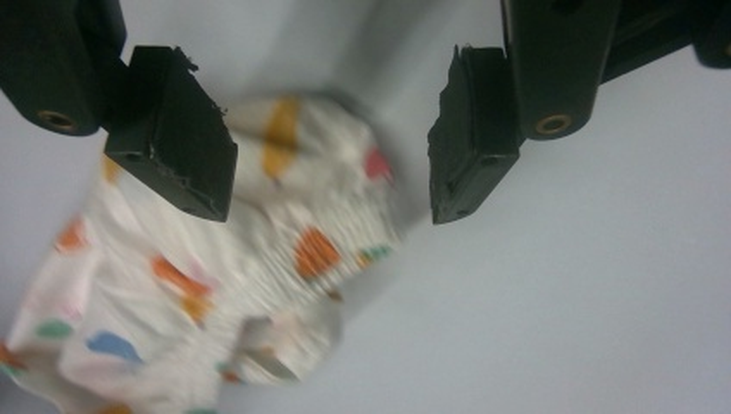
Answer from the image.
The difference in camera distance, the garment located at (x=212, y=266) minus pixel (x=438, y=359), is -8 cm.
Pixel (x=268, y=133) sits 13 cm from the camera.
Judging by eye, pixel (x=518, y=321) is 18 cm from the camera.
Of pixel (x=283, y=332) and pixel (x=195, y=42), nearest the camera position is pixel (x=195, y=42).
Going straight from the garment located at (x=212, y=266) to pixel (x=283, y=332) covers 8 cm.
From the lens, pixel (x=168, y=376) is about 17 cm away.
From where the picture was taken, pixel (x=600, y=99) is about 14 cm away.
